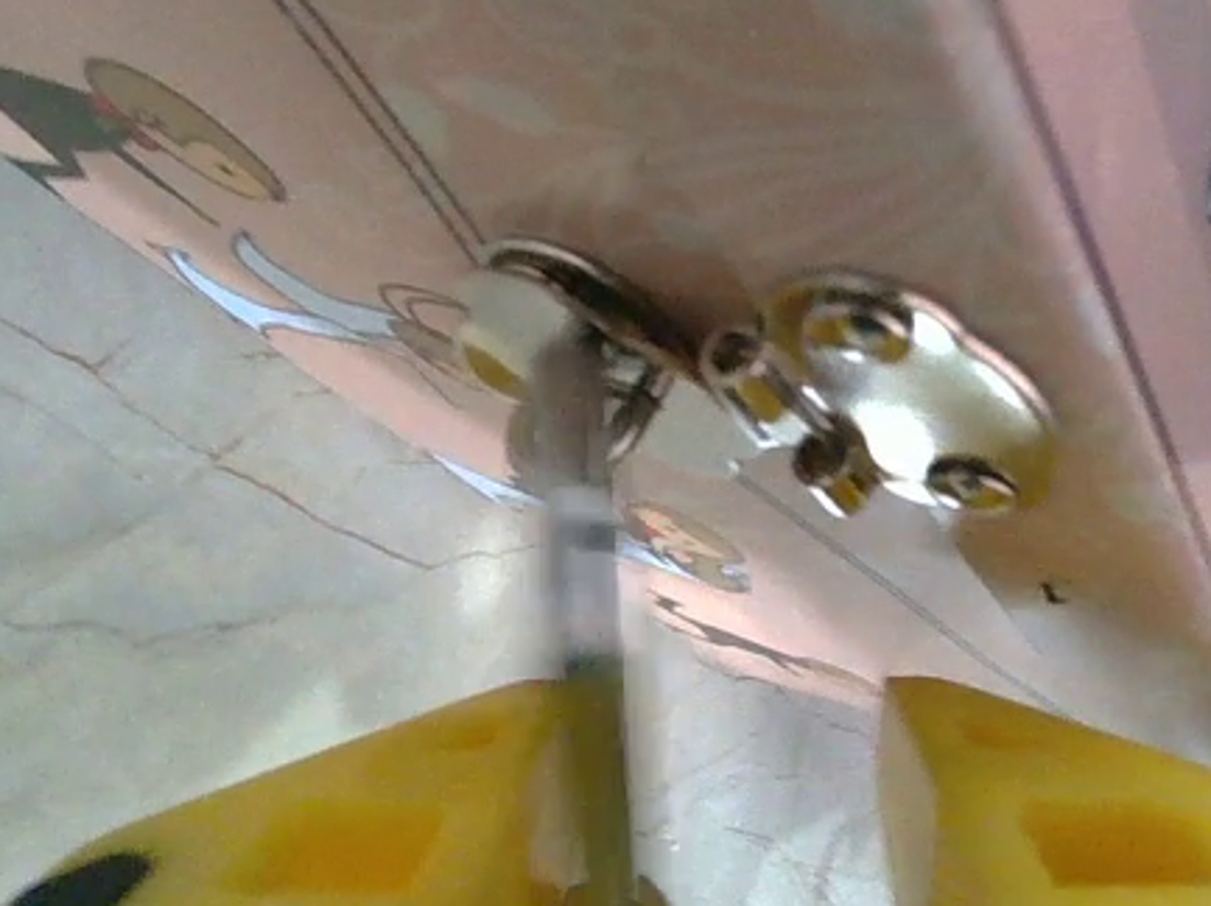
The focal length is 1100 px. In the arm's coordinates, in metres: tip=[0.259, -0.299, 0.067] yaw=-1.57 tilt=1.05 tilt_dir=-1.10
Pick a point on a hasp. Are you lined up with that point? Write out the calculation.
Hasp: at (921, 418)
Where the gripper would land if lowered vertically: (353, 634)
Offset right in the image ≈ -0.019 m (as if seen from straight overhead; perspective puts the point's pixel right of the landing spot)
Offset up in the image ≈ 0.031 m
Image right, in the arm's axes = (cos(yaw), sin(yaw)) = (cos(-1.57), sin(-1.57)) = (0.001, -1.000)
Image up, in the arm's axes = (-sin(yaw), cos(yaw)) = (1.000, 0.001)
Move = offset right * image right + offset up * image up = -0.019 * (0.001, -1.000) + 0.031 * (1.000, 0.001) = (0.031, 0.019) m
Goal = tip + move = (0.259, -0.299) + (0.031, 0.019) = (0.290, -0.280) m
Length of the move = sqrt(0.031^2 + 0.019^2) = 0.036 m
Lined up (within 0.02 m)? 0.036 >= 0.02, so no
